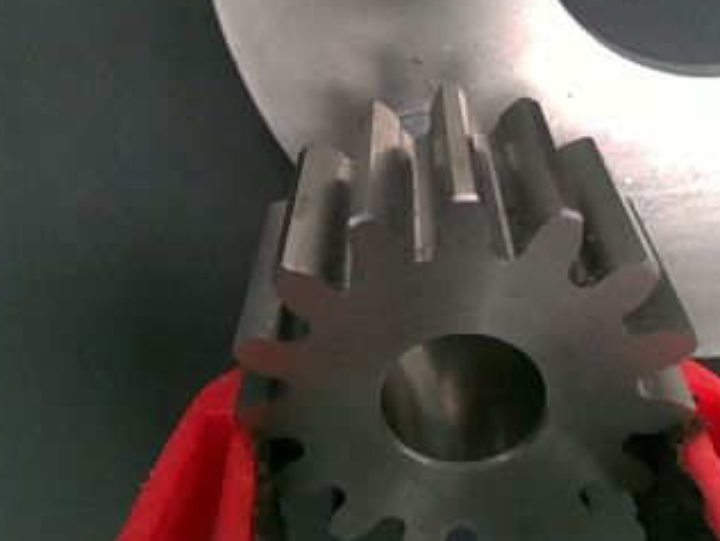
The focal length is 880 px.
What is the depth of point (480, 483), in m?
0.082
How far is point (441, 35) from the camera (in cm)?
11.8
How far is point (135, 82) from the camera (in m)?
0.128
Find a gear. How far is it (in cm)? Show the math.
Location: (466, 328)
Edges: (255, 429), (637, 227)
Span in pixels = sqrt((637 - 255)^2 + (429 - 227)^2) = 432 px
Real span ≈ 3.8 cm
Distance = focal length * real span / span in pixels = 880 * 3.8 / 432 = 7.7 cm
